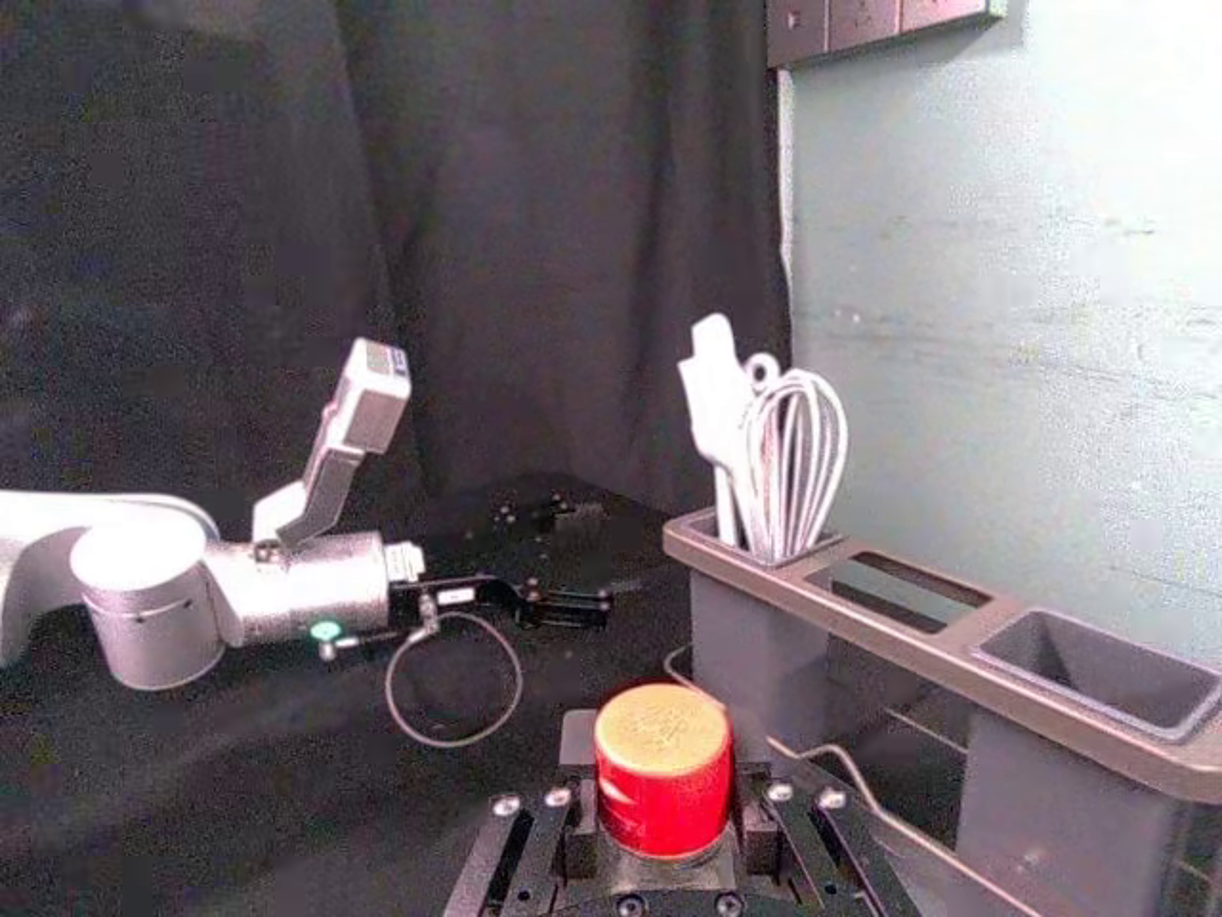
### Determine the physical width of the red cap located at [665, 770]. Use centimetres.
2.5 cm.

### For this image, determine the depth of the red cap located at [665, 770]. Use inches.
5.1 in.

